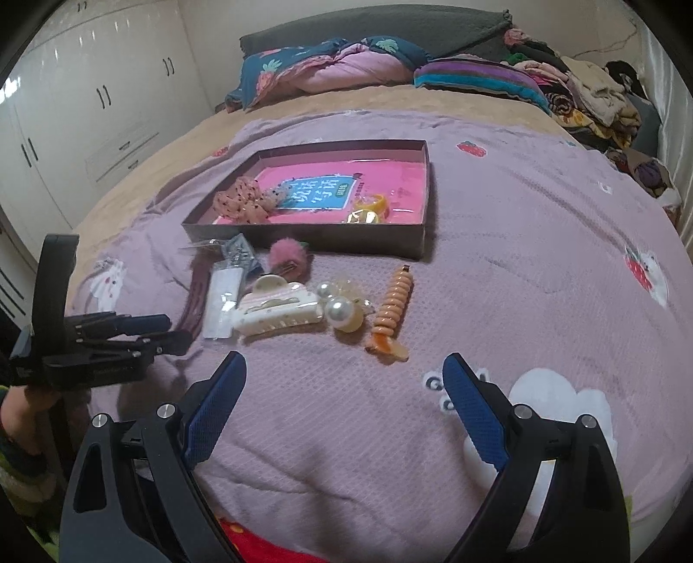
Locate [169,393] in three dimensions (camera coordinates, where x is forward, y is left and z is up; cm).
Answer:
(18.6, 15.7, -9.8)

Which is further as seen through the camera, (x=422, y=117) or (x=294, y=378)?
(x=422, y=117)

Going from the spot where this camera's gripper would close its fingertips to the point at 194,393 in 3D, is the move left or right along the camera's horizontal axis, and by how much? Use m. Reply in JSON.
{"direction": "left", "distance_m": 0.054}

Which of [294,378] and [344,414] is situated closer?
[344,414]

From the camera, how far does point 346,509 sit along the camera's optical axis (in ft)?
0.429

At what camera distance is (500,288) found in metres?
0.202

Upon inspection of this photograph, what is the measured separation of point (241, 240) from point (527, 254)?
0.300m

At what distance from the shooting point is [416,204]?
300 mm

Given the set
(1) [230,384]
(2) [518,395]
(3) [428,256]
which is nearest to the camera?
(1) [230,384]

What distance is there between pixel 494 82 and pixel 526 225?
1014 millimetres

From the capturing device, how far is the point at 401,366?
18.0 cm

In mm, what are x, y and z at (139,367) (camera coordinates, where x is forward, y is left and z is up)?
(137, 142, -57)

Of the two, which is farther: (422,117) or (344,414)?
(422,117)

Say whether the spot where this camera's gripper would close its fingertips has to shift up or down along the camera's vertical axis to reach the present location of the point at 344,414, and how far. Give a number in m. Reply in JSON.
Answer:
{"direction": "down", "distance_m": 0.051}

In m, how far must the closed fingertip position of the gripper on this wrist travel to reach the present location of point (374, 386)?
0.059

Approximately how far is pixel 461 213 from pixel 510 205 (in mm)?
73

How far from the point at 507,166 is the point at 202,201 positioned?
474mm

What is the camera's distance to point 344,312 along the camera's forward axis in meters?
0.196

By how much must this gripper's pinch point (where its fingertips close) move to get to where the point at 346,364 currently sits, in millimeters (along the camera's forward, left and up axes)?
(59, 0, -22)

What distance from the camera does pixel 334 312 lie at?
197 mm

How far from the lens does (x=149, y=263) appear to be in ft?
1.027

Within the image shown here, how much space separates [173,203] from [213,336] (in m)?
0.378

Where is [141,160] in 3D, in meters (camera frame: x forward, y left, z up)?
(1.643, 1.791, 1.091)

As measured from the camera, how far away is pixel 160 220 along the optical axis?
398mm

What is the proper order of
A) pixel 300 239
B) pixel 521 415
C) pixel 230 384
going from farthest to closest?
pixel 300 239 > pixel 230 384 > pixel 521 415

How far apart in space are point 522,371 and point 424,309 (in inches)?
3.70

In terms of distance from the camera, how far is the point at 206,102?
2087 millimetres
